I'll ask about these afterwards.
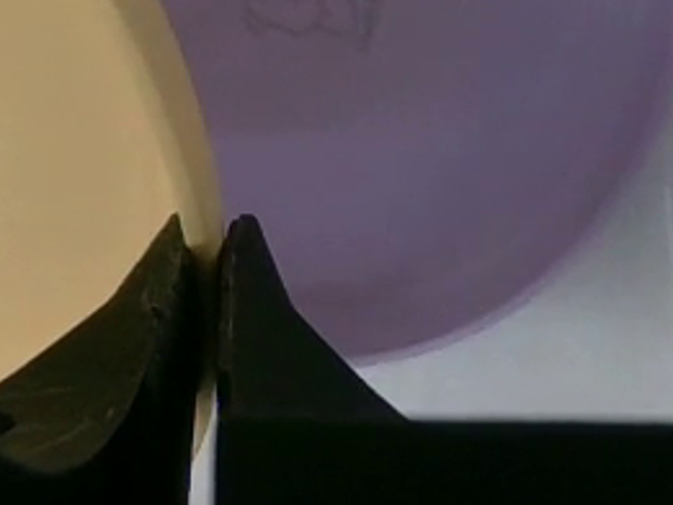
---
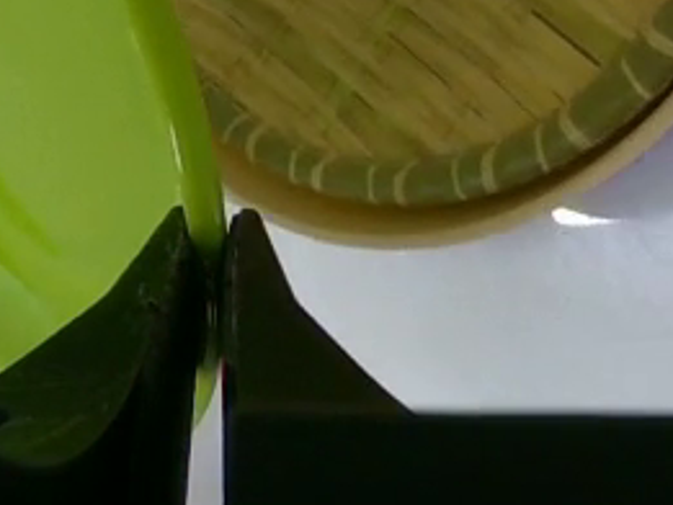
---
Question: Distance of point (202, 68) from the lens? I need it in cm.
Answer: 24.6 centimetres.

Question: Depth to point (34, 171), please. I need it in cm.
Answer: 19.2 centimetres.

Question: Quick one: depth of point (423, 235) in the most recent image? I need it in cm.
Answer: 21.6 centimetres.

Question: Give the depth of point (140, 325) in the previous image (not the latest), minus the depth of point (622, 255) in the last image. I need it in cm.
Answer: -13.1 centimetres.

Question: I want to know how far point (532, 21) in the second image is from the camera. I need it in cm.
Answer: 19.6 centimetres.

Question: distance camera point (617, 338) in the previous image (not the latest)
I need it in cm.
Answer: 27.4 centimetres.

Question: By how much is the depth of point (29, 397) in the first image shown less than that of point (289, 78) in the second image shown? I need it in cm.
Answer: 15.2 centimetres.

